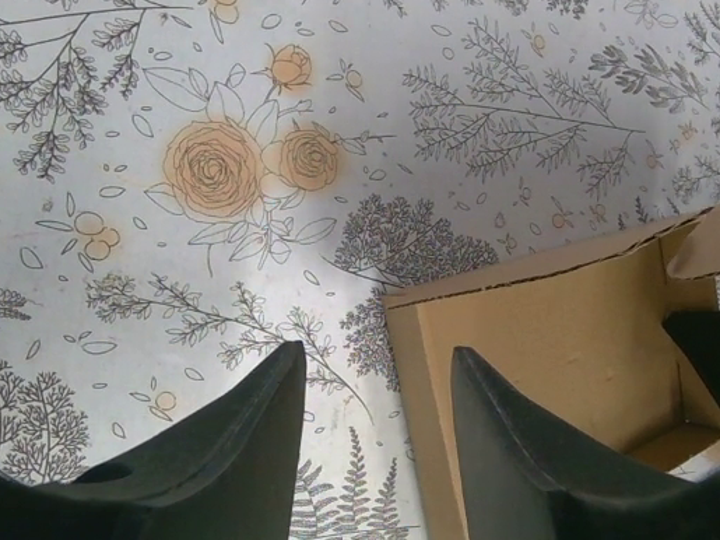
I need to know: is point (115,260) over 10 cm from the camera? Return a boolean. True
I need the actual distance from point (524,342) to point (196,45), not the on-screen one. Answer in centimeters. 20.9 cm
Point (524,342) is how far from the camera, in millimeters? Close to 312 mm.
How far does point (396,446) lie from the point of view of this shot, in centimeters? 27.9 cm.
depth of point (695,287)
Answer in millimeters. 347 mm.
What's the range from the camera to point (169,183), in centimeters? Around 23.6 cm.
